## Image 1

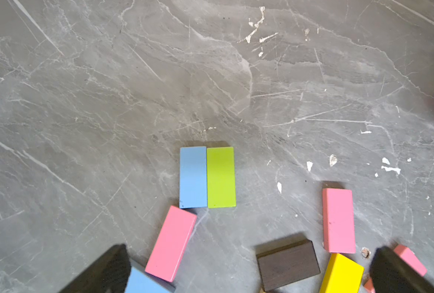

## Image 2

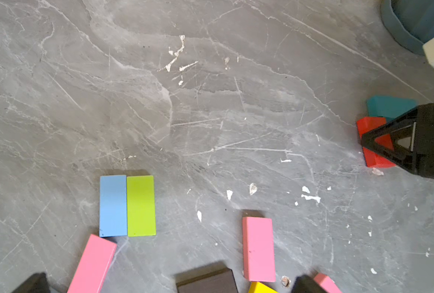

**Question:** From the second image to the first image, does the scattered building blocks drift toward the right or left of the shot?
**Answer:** right

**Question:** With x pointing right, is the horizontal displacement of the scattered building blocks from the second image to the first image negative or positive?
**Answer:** positive

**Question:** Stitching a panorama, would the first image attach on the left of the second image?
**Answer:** yes

